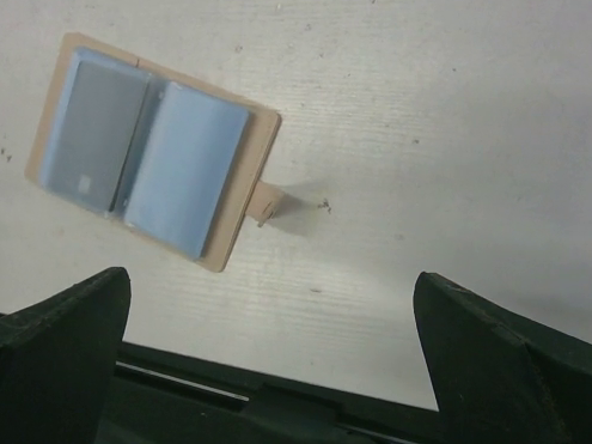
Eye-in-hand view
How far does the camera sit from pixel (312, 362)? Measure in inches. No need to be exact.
It's 11 in away.

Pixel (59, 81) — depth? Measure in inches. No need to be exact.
It's about 12 in away.

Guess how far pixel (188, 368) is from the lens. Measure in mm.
305 mm.

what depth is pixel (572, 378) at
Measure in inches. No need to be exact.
3 in from the camera.

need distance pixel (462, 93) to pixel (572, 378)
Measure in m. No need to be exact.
About 0.20 m, straight-line.

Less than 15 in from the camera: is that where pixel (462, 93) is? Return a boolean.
True

